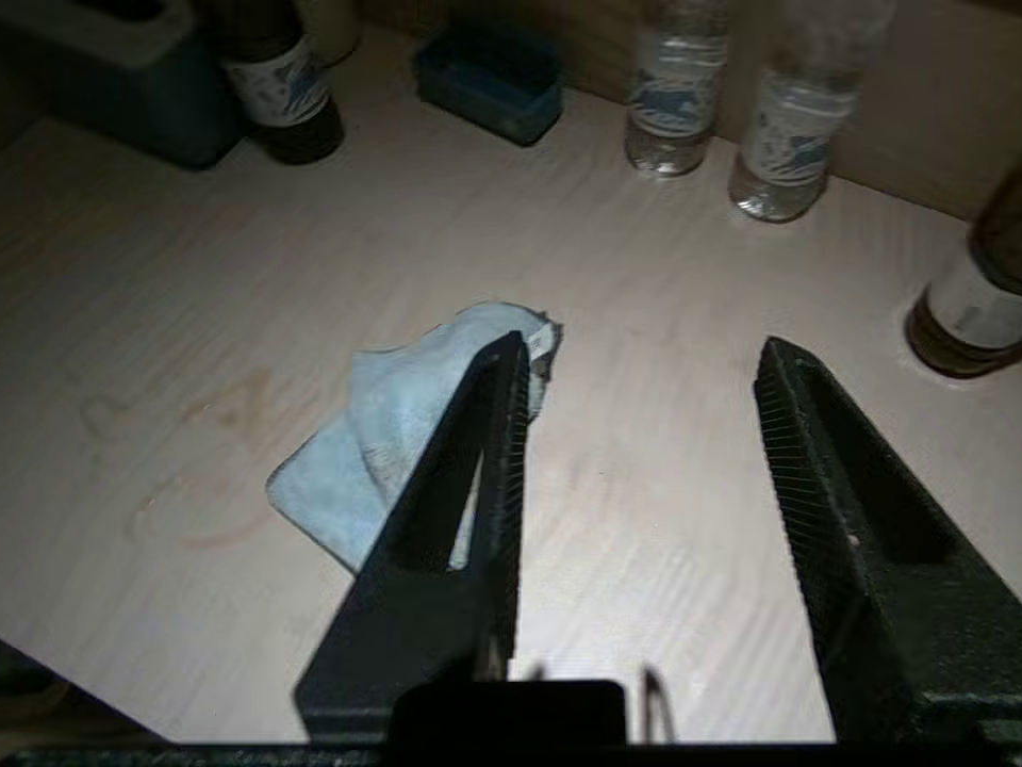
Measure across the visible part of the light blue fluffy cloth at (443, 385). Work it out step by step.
Real size ≈ 19.1 cm
Edges: (289, 520), (530, 310)
Apparent size = √((530 − 289)² + (520 − 310)²) = 320 px
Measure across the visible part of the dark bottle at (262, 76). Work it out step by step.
Real size ≈ 5.7 cm
Edges: (235, 89), (311, 55)
Apparent size = √((311 − 235)² + (89 − 55)²) = 83 px
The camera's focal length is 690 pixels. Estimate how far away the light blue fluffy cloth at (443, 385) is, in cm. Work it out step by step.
Distance from the camera = focal length × real size ÷ apparent size = 690 × 19.1 ÷ 320 = 41.2 cm
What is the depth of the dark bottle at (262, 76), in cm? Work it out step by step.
Distance from the camera = focal length × real size ÷ apparent size = 690 × 5.7 ÷ 83 = 47.4 cm
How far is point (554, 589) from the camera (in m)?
0.386
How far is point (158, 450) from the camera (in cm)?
42.0
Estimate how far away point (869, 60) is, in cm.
40.6
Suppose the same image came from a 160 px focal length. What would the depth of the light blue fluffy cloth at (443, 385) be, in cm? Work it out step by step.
Distance from the camera = focal length × real size ÷ apparent size = 160 × 19.1 ÷ 320 = 9.6 cm
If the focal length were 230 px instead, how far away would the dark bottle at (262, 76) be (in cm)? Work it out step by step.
Distance from the camera = focal length × real size ÷ apparent size = 230 × 5.7 ÷ 83 = 15.8 cm
